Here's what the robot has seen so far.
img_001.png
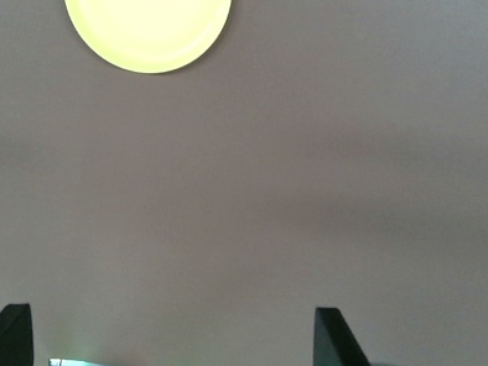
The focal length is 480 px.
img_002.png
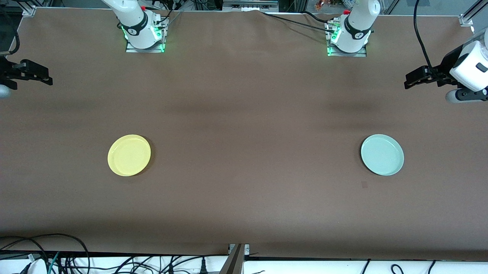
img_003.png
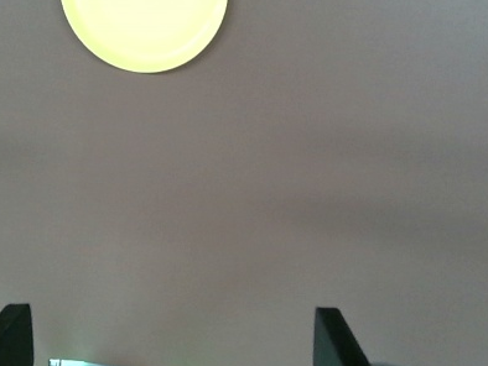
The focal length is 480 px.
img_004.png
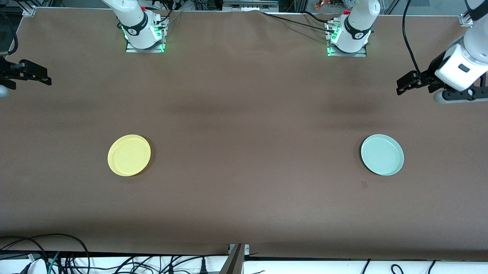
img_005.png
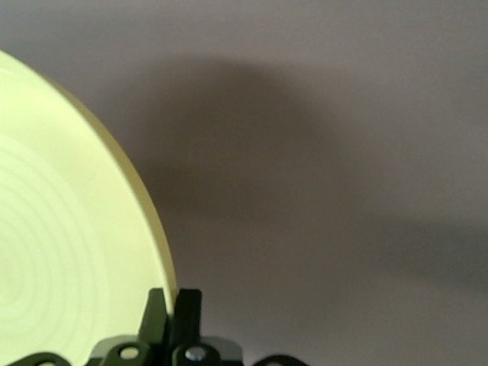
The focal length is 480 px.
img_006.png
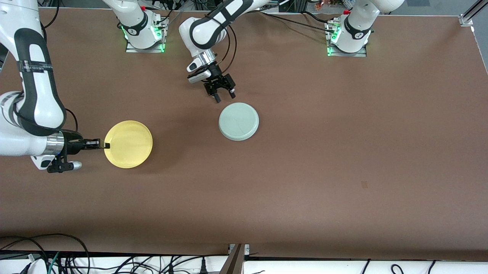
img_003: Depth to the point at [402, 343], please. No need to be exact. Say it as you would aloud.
Seventy-three centimetres
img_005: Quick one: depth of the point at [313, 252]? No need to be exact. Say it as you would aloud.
Twenty-nine centimetres
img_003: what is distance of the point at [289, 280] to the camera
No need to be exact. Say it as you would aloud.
Sixty-seven centimetres
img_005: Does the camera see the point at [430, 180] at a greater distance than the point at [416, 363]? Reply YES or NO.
NO
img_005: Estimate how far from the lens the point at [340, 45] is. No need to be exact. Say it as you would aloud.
Twenty-four centimetres
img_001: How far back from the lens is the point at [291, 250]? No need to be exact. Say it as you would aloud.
Sixty-six centimetres
